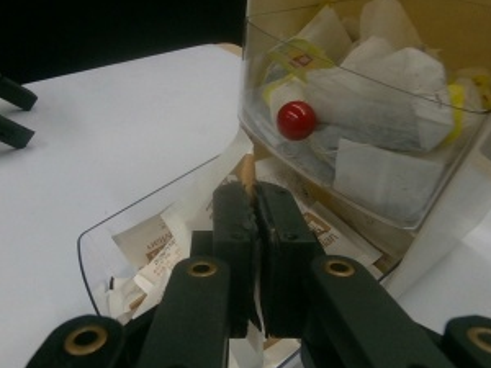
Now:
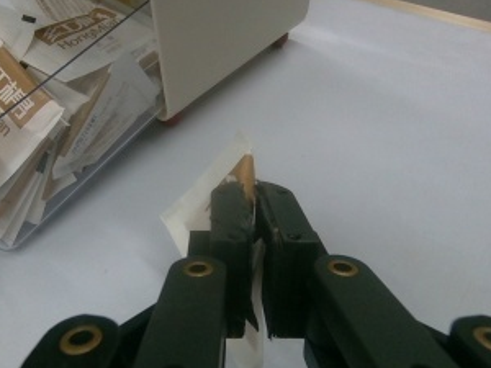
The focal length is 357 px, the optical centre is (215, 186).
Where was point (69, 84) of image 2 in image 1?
hidden
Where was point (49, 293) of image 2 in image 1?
out of view
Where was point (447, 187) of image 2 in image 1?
out of view
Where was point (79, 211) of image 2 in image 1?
out of view
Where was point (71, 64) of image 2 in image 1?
hidden
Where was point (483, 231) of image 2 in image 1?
out of view
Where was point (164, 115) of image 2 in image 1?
hidden
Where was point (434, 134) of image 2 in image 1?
out of view
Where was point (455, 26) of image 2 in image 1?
out of view
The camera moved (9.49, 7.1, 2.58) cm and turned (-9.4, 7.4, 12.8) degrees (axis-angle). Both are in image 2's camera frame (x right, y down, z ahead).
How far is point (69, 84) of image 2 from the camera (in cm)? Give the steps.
In image 1: hidden, so can't triangulate
Depth ≈ 16.2 cm
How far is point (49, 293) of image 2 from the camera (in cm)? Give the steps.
In image 1: out of view, so can't triangulate
Depth ≈ 15.6 cm
